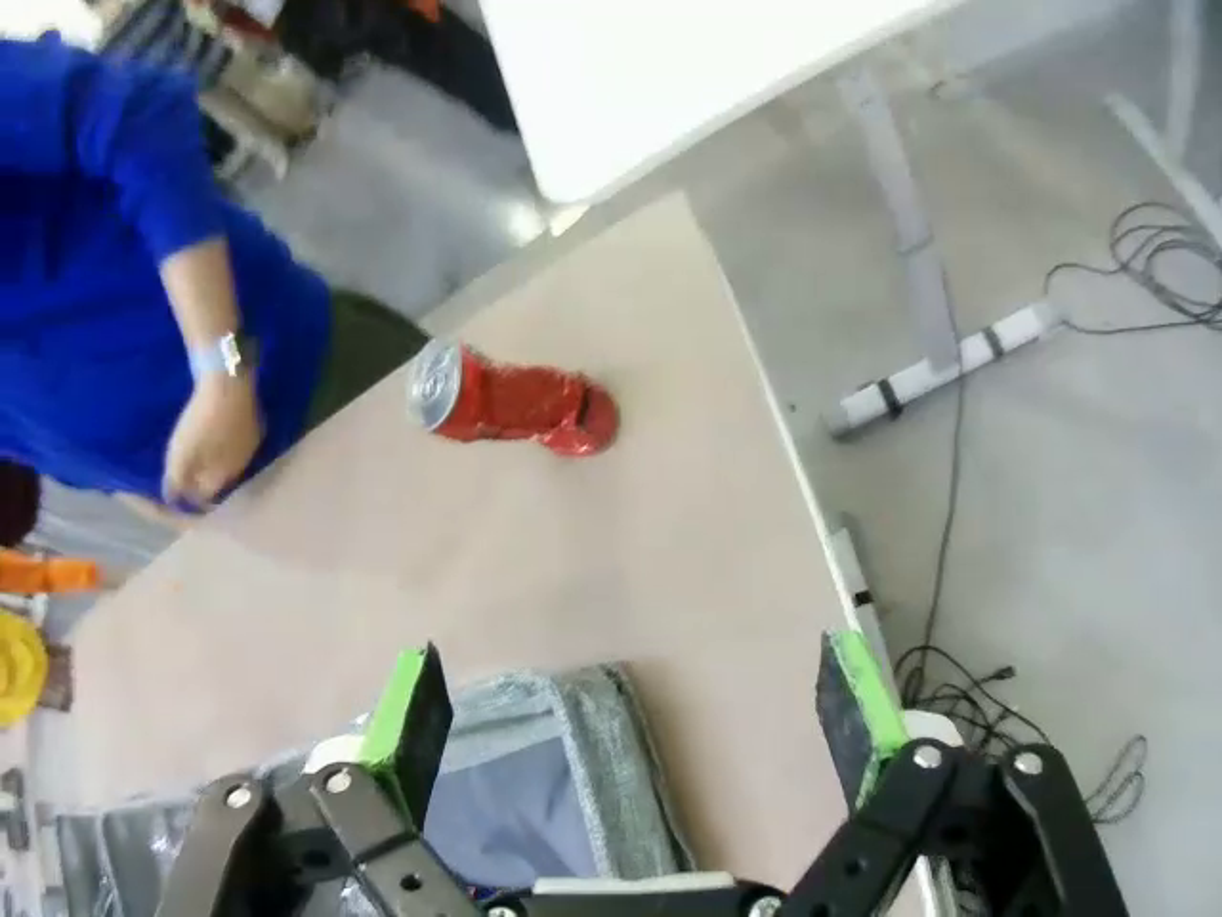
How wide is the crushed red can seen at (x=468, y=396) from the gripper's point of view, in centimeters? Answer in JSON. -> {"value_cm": 4.1}
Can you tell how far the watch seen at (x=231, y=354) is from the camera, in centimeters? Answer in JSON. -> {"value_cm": 53.5}
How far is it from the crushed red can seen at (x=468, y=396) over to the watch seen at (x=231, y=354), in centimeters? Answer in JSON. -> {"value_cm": 32.7}
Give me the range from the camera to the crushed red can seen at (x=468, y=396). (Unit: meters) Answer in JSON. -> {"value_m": 0.345}
